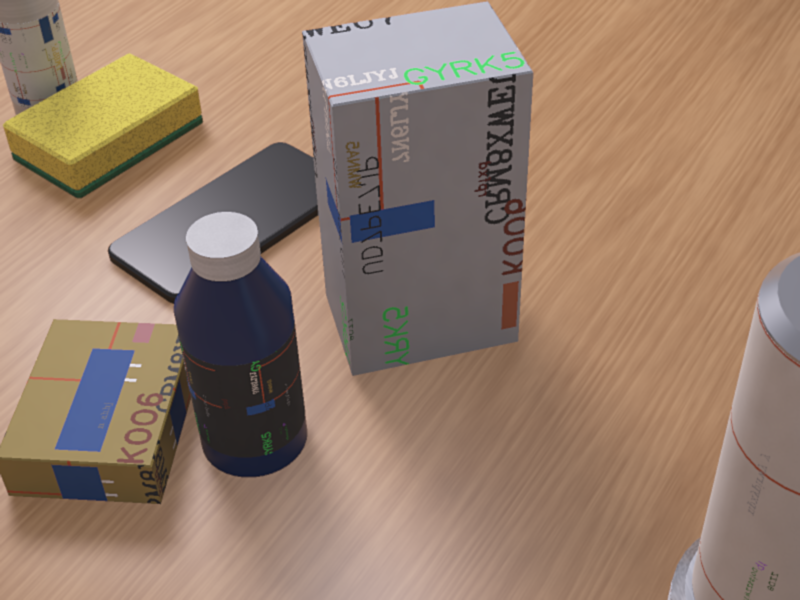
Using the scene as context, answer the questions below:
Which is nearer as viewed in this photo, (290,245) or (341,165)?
(341,165)

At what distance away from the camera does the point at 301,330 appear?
0.66 meters

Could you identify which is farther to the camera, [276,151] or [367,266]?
[276,151]

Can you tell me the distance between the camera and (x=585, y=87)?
0.82 metres

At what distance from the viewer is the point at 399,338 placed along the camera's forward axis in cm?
62.1

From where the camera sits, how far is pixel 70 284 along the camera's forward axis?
68.9cm

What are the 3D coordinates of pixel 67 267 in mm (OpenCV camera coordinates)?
(-190, -19, 700)

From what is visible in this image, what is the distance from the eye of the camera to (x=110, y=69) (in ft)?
2.62

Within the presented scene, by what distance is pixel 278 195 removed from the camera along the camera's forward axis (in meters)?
0.73

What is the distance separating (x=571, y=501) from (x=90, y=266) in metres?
0.31

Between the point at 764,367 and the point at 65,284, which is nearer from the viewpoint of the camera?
the point at 764,367

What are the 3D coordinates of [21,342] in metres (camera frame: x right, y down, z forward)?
(-0.203, 0.023, 0.656)

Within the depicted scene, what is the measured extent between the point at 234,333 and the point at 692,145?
37.3cm

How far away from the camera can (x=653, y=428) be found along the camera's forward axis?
0.60 meters

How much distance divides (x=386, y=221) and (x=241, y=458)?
13.0cm

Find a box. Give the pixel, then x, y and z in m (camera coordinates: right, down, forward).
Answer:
(98,414), at (-0.142, 0.054, 0.578)

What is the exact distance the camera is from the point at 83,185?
2.433ft

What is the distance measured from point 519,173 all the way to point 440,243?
0.167 ft
